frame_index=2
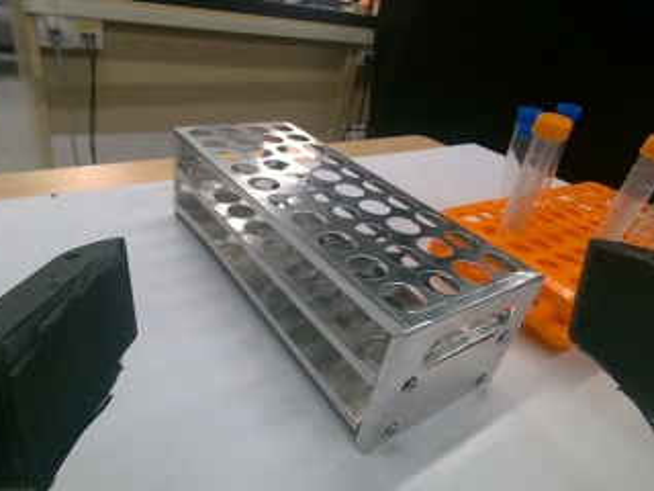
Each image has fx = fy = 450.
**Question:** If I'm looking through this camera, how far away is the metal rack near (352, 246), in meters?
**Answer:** 0.212 metres

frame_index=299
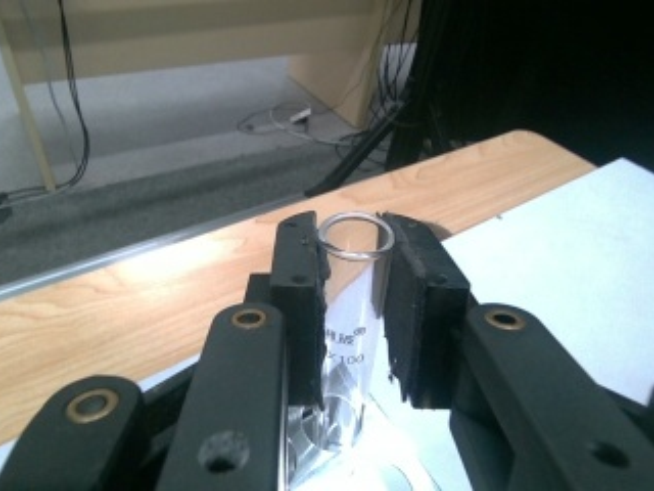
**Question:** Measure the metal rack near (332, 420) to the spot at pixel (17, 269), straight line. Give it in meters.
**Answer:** 1.300 metres

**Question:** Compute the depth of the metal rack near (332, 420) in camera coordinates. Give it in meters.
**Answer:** 0.096 metres

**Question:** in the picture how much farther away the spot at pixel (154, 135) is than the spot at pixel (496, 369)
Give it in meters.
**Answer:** 1.576 metres

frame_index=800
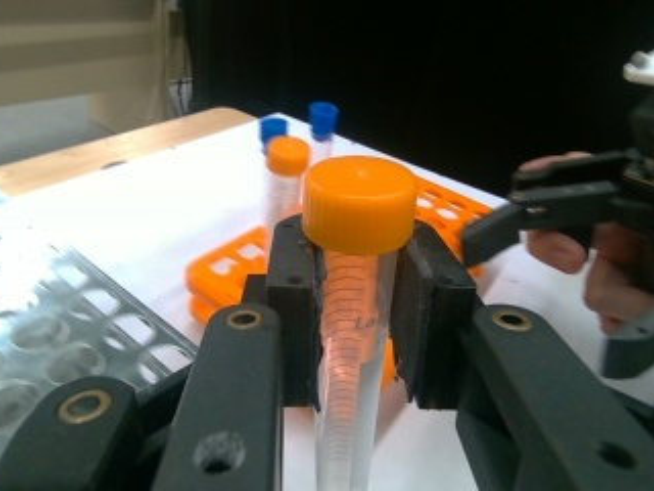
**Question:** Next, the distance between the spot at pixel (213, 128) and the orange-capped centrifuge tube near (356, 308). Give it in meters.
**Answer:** 0.558 metres

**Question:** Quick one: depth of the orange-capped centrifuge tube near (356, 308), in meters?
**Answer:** 0.096 metres

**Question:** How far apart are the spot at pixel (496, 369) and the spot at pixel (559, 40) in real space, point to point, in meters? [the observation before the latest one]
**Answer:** 1.246 metres

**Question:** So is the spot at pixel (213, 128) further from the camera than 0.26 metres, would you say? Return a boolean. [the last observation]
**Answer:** true

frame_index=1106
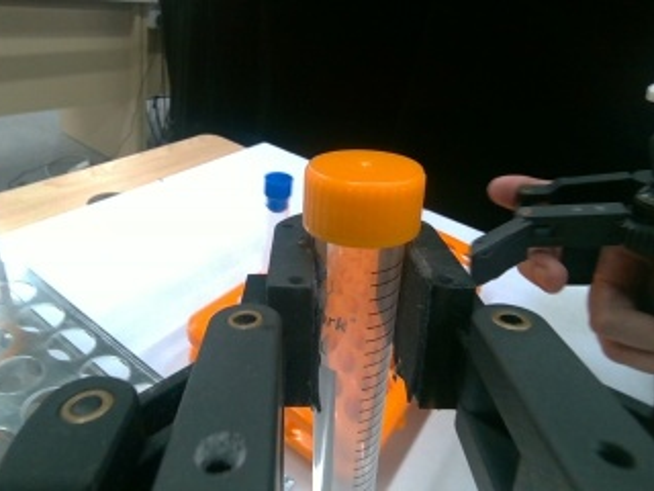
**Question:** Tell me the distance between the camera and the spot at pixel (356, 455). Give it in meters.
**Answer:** 0.106 metres

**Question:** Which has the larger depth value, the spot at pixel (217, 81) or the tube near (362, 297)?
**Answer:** the spot at pixel (217, 81)

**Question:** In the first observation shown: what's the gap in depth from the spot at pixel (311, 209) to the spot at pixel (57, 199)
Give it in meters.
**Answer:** 0.111 metres

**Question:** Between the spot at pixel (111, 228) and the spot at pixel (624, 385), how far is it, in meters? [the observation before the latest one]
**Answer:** 0.389 metres

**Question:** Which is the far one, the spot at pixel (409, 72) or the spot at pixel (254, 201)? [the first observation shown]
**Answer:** the spot at pixel (409, 72)

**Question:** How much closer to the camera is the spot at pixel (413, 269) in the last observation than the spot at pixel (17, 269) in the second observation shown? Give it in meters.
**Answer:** 1.024 metres

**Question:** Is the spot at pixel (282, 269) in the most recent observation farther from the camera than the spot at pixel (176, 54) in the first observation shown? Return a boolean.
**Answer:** false

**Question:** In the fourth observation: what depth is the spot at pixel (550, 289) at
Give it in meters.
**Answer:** 0.243 metres

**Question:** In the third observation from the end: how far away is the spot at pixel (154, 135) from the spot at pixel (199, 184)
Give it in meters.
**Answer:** 0.359 metres

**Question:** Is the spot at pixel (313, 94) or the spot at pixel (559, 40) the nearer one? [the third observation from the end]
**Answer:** the spot at pixel (559, 40)

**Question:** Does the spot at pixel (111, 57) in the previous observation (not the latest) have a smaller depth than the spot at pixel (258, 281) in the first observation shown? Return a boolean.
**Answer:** false

